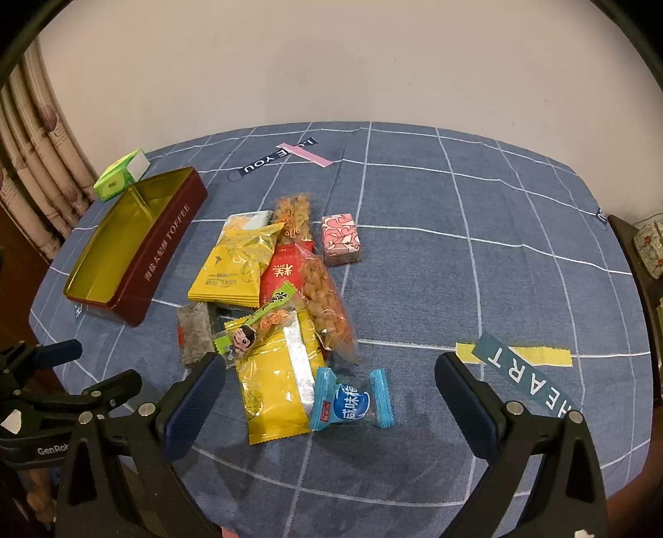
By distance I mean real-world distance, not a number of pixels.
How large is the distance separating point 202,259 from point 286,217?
111 millimetres

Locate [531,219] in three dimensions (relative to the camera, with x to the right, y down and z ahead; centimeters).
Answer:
(26.2, -8.2, 25.0)

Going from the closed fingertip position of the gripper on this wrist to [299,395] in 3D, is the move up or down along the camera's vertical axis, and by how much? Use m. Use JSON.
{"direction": "down", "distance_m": 0.041}

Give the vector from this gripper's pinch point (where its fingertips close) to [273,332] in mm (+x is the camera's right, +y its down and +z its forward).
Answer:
(-43, 1, 56)

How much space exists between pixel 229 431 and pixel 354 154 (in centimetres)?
37.5

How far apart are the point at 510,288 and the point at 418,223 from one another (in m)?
0.12

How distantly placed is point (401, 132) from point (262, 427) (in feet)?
1.52

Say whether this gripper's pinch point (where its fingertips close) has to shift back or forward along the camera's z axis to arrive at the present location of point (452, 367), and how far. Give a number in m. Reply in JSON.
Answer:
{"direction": "back", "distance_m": 0.045}

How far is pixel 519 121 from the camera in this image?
312 millimetres

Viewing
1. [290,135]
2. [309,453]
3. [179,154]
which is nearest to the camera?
[309,453]

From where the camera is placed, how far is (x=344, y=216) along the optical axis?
0.24 meters

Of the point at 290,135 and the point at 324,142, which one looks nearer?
the point at 324,142

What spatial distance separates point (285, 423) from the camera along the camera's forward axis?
0.508 feet

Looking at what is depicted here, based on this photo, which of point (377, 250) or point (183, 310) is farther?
point (377, 250)

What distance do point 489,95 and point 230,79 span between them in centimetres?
50.7

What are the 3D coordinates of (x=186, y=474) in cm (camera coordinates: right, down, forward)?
(-12.1, 16.2, 14.2)

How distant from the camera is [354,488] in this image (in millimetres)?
135

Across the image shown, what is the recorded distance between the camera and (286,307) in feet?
0.63

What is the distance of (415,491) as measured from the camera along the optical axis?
0.13m

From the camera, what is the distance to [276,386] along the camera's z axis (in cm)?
16.5

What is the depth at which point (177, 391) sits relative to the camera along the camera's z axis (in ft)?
0.23

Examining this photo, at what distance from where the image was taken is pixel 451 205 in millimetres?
272

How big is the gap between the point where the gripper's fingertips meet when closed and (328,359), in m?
0.07

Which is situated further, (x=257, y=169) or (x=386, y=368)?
(x=257, y=169)

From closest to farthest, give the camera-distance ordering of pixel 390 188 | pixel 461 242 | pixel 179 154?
pixel 461 242 < pixel 390 188 < pixel 179 154

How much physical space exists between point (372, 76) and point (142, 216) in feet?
1.56

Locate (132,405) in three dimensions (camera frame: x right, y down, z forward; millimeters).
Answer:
(-199, 125, 178)
